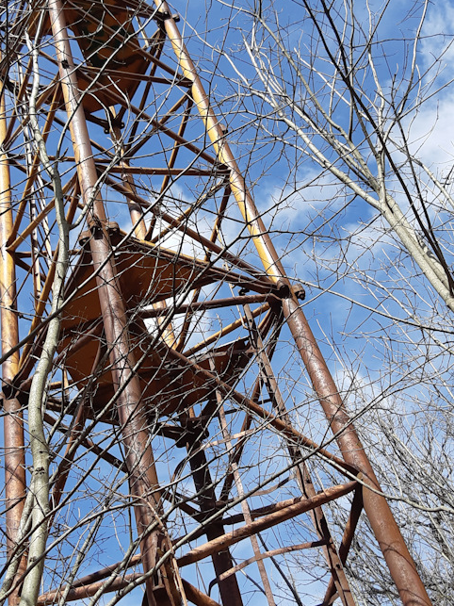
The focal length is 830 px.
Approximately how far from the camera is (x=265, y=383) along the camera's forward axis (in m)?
5.36

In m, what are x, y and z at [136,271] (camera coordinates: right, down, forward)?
(-0.59, -0.20, 5.43)

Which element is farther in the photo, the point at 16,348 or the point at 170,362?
the point at 170,362

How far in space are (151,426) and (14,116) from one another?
2744 millimetres

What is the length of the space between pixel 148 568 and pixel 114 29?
5259 mm

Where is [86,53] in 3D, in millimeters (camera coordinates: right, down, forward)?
(-1179, -2093, 6985)

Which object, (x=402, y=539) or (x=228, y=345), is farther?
(x=228, y=345)

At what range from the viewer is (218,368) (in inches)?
235

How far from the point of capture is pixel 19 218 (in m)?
6.30

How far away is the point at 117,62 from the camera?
7.18 metres

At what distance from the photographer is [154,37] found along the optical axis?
22.2 ft

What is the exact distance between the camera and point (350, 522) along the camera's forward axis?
15.2 ft

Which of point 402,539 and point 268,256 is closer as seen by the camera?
point 402,539

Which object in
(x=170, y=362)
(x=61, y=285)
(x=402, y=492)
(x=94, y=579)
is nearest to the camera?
(x=61, y=285)

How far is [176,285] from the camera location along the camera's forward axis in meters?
5.50

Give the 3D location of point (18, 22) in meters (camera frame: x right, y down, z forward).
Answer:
(-0.86, -1.16, 3.45)

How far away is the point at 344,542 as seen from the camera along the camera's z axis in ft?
15.1

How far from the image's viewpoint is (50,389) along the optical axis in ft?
18.0

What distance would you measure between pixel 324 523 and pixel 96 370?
2.23 metres

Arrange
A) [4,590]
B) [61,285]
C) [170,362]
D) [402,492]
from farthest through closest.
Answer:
[402,492]
[170,362]
[61,285]
[4,590]

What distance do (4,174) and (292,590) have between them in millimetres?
3599

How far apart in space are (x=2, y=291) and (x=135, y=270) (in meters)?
0.98

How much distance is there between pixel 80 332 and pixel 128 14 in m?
3.33
